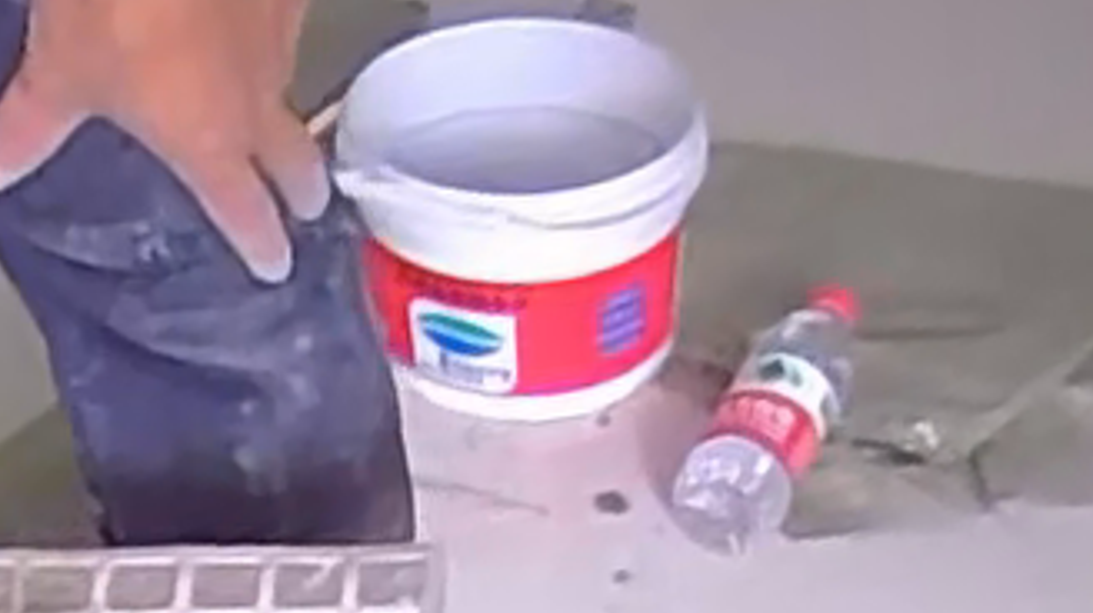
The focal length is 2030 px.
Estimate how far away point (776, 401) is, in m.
1.207
